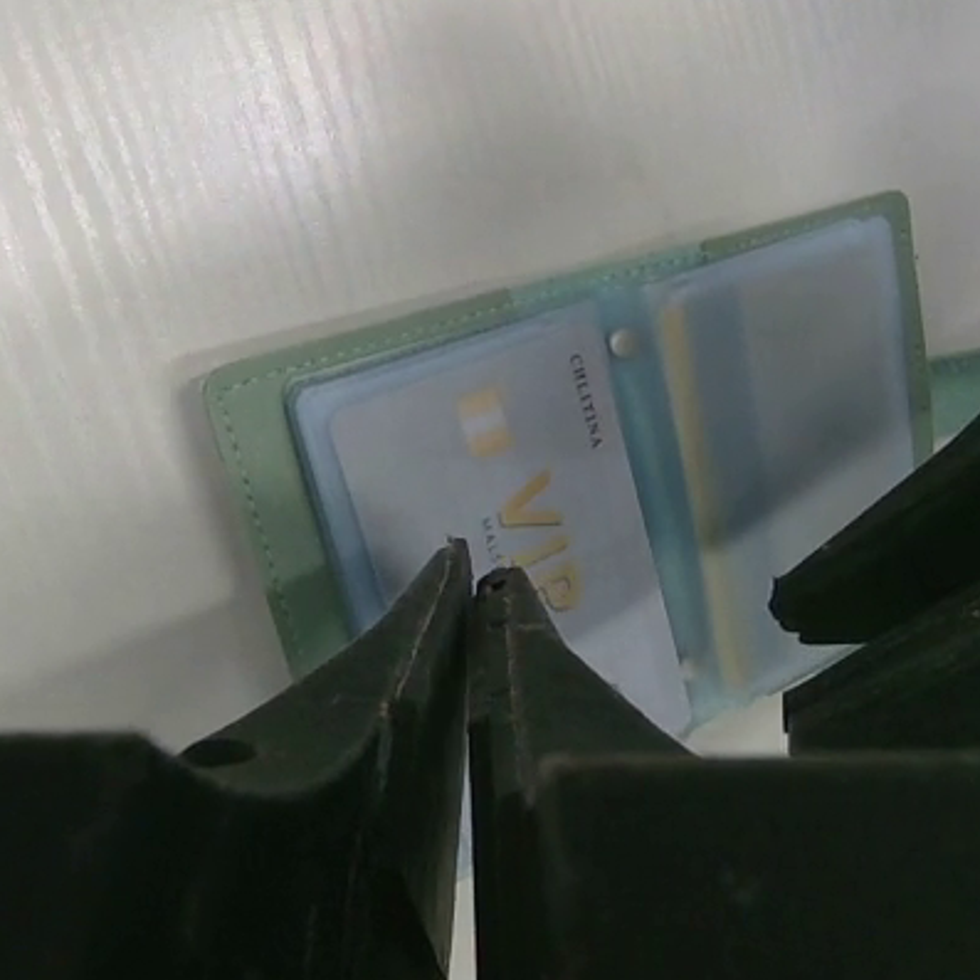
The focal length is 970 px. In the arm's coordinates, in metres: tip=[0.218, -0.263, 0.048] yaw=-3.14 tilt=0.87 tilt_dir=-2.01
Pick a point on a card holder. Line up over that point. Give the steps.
Card holder: pixel (781, 396)
Where the gripper would land: (411, 560)
Error right in the image ~ 0.084 m
Error up in the image ~ 0.028 m
Image right, in the arm's axes = (cos(yaw), sin(yaw)) = (cos(-3.14), sin(-3.14)) = (-1.000, -0.002)
Image up, in the arm's axes = (-sin(yaw), cos(yaw)) = (0.002, -1.000)
Move = error right * image right + error up * image up = 0.084 * (-1.000, -0.002) + 0.028 * (0.002, -1.000) = (-0.084, -0.028) m
Target = tip + move = (0.218, -0.263) + (-0.084, -0.028) = (0.134, -0.291) m
Length of the move = sqrt((-0.084)**2 + (-0.028)**2) = 0.089 m
Lined up already (within 0.02 m)? 0.089 >= 0.02, so no
